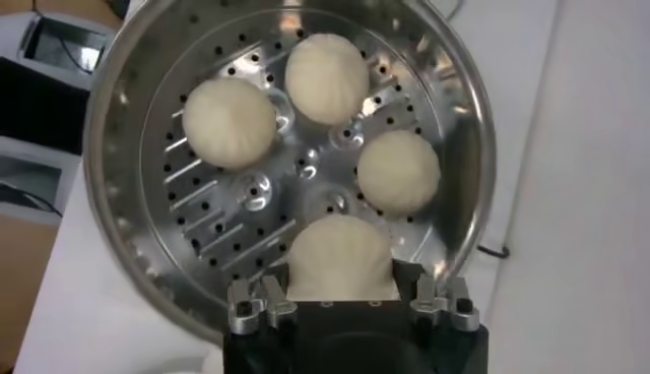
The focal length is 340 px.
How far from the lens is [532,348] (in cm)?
48.1

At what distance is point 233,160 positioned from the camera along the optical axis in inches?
10.55

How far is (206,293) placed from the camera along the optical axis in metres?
0.291

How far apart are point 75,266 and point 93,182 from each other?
27.6 cm

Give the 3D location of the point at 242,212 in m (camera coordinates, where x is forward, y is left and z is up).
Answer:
(0.303, 0.077, -0.018)

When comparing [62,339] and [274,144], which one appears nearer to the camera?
[274,144]

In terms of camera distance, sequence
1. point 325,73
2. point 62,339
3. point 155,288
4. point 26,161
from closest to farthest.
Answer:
1. point 155,288
2. point 325,73
3. point 62,339
4. point 26,161

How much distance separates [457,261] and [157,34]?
284 mm

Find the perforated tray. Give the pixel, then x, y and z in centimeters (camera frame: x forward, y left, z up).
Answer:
[202,219], at (29.8, 11.2, -2.3)

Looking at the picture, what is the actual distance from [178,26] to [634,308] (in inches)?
27.29

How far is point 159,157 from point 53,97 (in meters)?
0.710

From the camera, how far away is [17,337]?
41.32 inches

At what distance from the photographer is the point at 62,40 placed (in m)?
0.918

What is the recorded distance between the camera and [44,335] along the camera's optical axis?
1.350 feet

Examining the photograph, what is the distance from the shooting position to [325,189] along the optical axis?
1.034 feet

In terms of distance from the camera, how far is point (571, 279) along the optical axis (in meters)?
0.485

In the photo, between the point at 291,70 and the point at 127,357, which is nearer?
the point at 291,70

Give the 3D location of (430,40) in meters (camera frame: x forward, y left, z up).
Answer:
(0.273, -0.084, 0.126)
